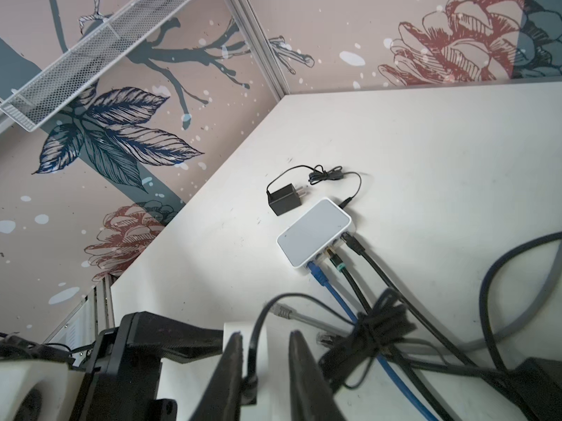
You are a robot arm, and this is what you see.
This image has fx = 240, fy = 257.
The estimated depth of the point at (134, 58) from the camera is 0.53 m.
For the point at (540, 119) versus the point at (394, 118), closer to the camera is the point at (540, 119).
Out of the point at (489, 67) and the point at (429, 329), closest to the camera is the point at (429, 329).
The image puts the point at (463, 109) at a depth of 0.37 m.
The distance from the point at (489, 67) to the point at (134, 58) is 0.70 m.
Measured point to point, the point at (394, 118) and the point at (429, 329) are 0.34 m apart.
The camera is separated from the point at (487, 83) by 0.42 m.
